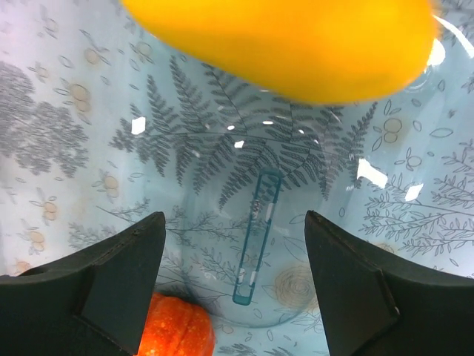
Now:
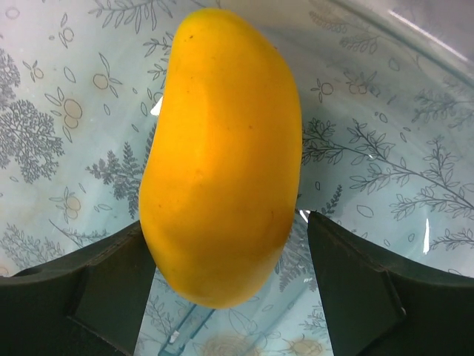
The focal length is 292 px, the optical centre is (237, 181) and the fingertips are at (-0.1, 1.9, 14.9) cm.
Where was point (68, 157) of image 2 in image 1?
[92, 140]
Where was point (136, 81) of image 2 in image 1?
[118, 41]
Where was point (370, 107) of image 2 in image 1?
out of view
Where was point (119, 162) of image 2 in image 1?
[132, 125]
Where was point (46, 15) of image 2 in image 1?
[30, 15]
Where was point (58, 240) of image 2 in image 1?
[112, 223]
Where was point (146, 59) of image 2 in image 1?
[119, 16]
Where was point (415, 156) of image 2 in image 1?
out of view
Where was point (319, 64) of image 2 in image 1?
out of view
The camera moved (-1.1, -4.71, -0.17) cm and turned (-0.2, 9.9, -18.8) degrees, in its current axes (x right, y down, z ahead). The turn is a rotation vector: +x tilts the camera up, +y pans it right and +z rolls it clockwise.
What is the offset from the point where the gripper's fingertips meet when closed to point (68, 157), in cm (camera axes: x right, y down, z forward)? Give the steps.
Match in image 1: (92, 140)
Lens distortion: small
Corrected for the turn = (92, 140) rotated by (0.2, -9.9, 18.8) degrees = (48, 77)
Shift in y = 77 - 157 = -80 px
Pixels from centre = 77 - 181 = -104 px
Depth = (focal length * move down - pixels from centre * move ahead) / shift = (292 * (-4.71) - (-104) * (-0.17)) / (-80) = (-1375.32 - 17.68) / (-80) = -1393 / (-80) = 17.4 cm
Right of the camera = (x - centre x) * depth / focal length = (68 - 237) * 17.4 / 292 = -10.1 cm
Down from the camera = (y - centre y) * depth / focal length = (157 - 181) * 17.4 / 292 = -1.4 cm
From the fingertips = (right, down, depth) - fingertips = (-10.1, -1.4, 17.4) - (-0.1, 1.9, 14.9) = (-10.0, -3.3, 2.5) cm
Would closing now pinch that exact spot? no
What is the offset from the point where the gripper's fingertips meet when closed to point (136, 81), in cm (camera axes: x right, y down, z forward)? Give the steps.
Match in image 1: (118, 41)
Lens distortion: small
Corrected for the turn = (118, 41) rotated by (0.2, -9.9, 18.8) degrees = (113, -13)
Shift in y = -13 - 81 = -94 px
Pixels from centre = -13 - 181 = -194 px
Depth = (focal length * move down - pixels from centre * move ahead) / shift = (292 * (-4.71) - (-194) * (-0.17)) / (-94) = (-1375.32 - 32.98) / (-94) = -1408.3 / (-94) = 15.0 cm
Right of the camera = (x - centre x) * depth / focal length = (136 - 237) * 15.0 / 292 = -5.2 cm
Down from the camera = (y - centre y) * depth / focal length = (81 - 181) * 15.0 / 292 = -5.1 cm
From the fingertips = (right, down, depth) - fingertips = (-5.2, -5.1, 15.0) - (-0.1, 1.9, 14.9) = (-5.1, -7.0, 0.1) cm
Would closing now pinch that exact spot? no
